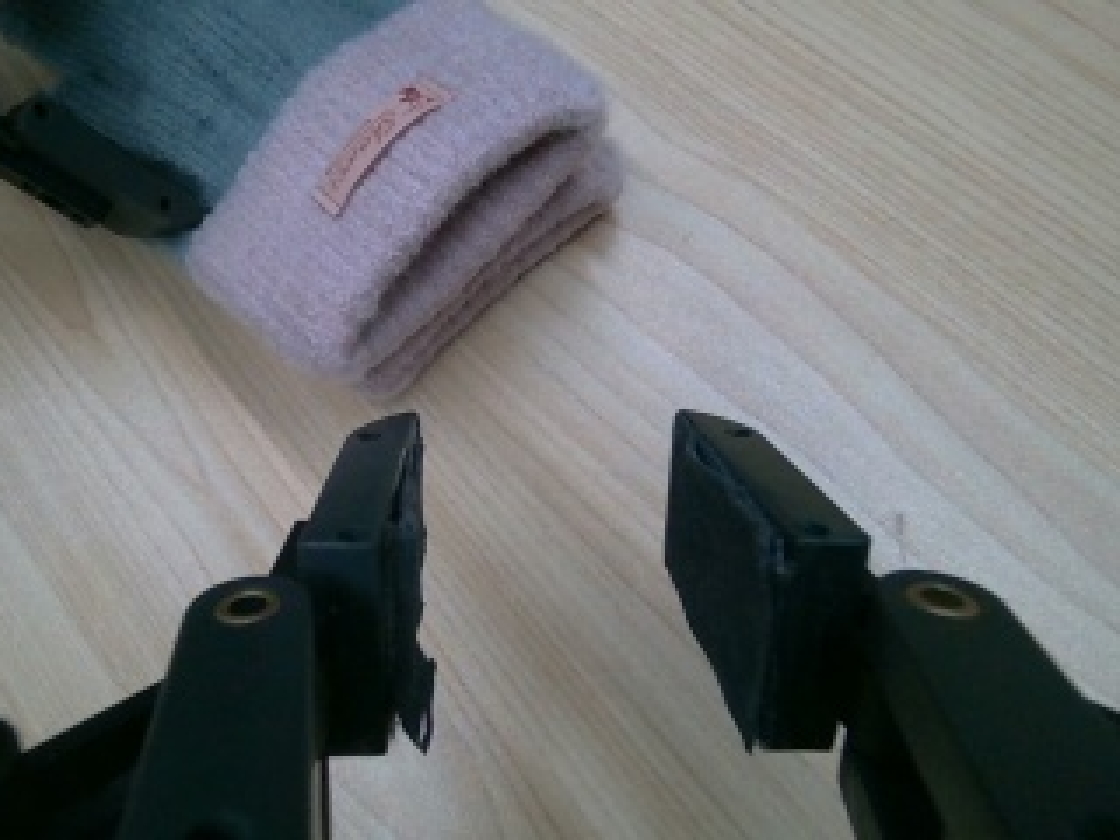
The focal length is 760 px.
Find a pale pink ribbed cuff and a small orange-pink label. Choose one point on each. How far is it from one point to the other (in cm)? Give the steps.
Pale pink ribbed cuff: at (362, 285), depth ≈ 14.2 cm
Small orange-pink label: at (418, 96), depth ≈ 14.5 cm
Gap in the image plane ≈ 3.8 cm
Depth gap = 14.5 - 14.2 = 0.3 cm
Distance = √(gap in the image plane² + depth gap²) = √(3.8² + 0.3²) = 3.8 cm
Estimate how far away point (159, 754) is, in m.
0.05
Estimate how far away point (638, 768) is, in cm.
14.1
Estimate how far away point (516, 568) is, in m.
0.15
